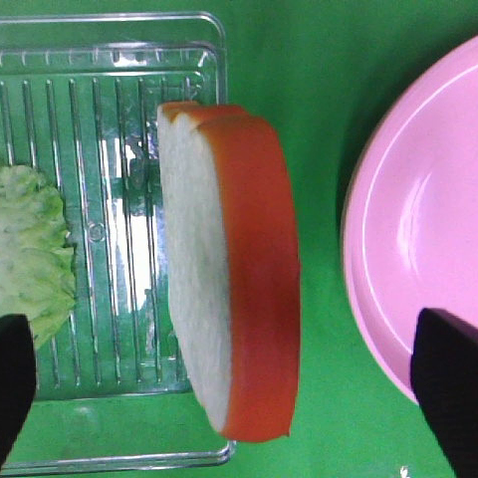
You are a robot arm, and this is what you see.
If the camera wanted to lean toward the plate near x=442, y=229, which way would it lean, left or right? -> right
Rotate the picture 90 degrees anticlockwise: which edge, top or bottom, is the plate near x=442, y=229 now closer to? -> top
